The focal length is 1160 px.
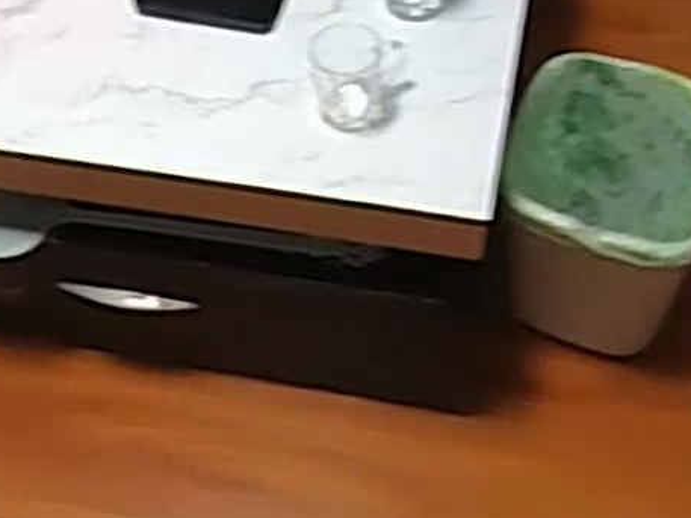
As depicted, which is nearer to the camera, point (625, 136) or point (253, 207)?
point (253, 207)

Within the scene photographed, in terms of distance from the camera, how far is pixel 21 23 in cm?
122.9

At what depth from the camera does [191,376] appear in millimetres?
1462

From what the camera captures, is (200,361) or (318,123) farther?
(200,361)

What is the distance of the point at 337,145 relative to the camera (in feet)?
3.745

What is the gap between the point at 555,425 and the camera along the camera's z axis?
141.0 cm

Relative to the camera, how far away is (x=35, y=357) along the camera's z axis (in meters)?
1.472

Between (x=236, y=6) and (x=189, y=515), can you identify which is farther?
(x=189, y=515)

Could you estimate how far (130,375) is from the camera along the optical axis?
146.7 cm

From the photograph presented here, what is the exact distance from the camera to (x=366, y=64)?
1.121m

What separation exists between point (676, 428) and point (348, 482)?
39.1 cm

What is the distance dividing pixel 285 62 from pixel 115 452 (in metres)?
0.533

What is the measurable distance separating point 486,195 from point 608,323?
45.3 cm

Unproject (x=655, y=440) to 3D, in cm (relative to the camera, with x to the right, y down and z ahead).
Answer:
(36.3, 21.1, 139.3)

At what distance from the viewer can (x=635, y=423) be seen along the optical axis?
4.614ft

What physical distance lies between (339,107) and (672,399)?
1.883ft

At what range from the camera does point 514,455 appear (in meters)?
1.393

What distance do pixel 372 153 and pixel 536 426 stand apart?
18.03 inches

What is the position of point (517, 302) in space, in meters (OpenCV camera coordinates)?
(0.219, 0.055, 1.496)

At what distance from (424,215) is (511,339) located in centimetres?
39.7

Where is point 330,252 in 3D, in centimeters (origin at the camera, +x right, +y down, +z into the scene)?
(-1.6, -0.7, 125.1)
